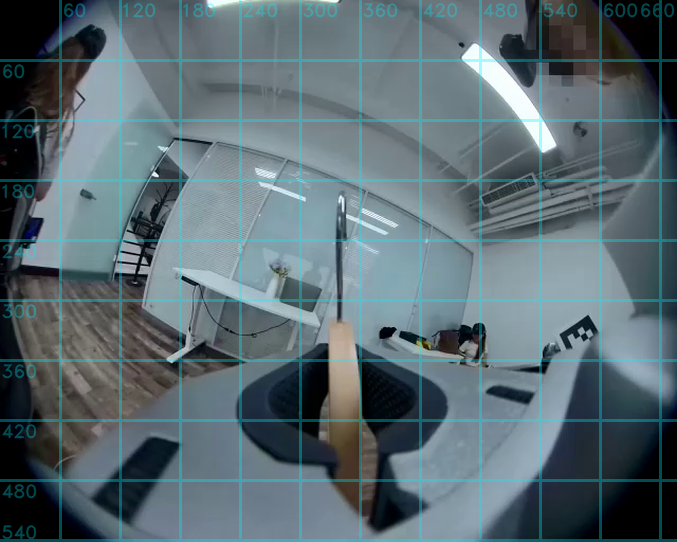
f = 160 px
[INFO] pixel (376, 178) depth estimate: 205 cm.
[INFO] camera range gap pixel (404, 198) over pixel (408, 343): 60 cm.
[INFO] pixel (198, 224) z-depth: 144 cm.
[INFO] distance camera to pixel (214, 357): 125 cm.
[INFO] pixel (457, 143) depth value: 169 cm.
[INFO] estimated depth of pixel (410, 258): 208 cm.
